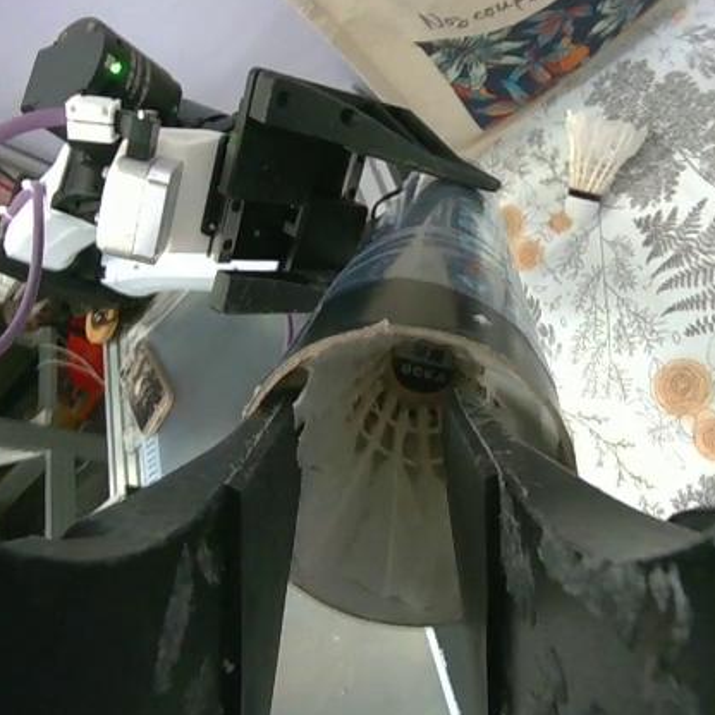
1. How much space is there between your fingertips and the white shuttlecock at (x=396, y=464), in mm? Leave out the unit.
24
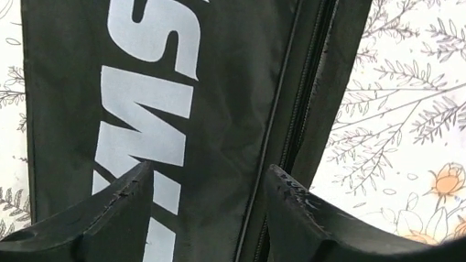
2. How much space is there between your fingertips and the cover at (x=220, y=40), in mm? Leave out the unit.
76
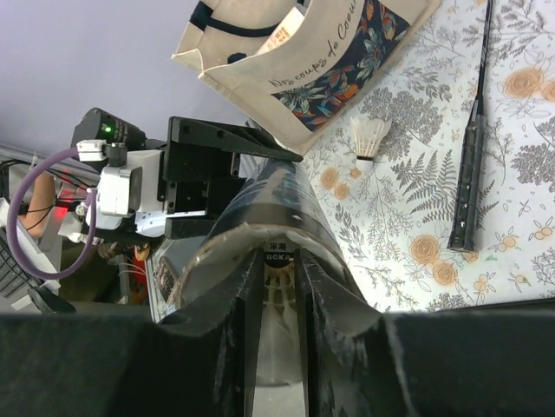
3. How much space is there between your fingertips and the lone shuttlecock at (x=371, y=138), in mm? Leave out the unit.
414
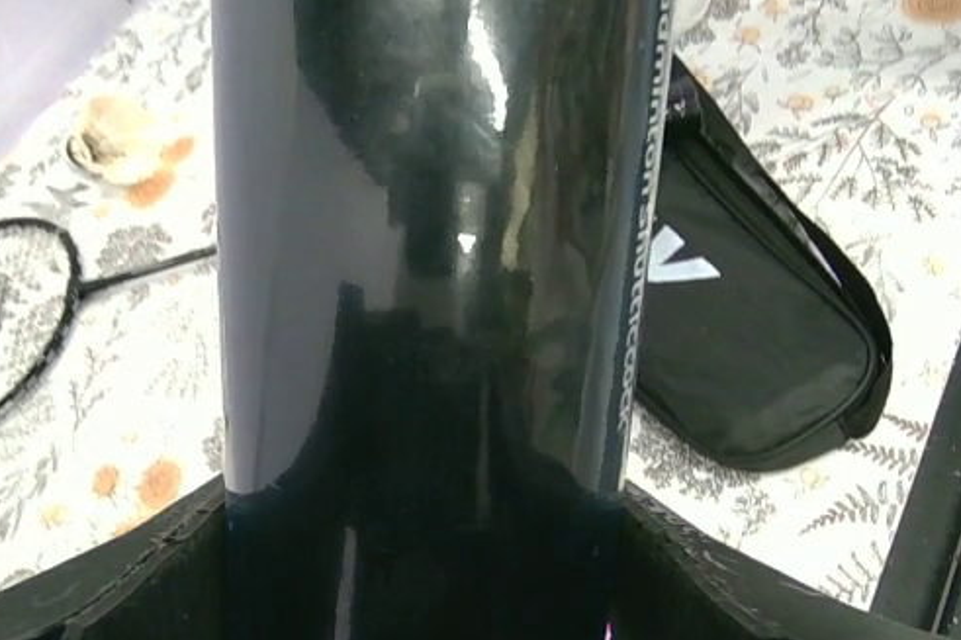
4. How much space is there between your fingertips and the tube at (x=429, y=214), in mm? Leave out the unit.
70
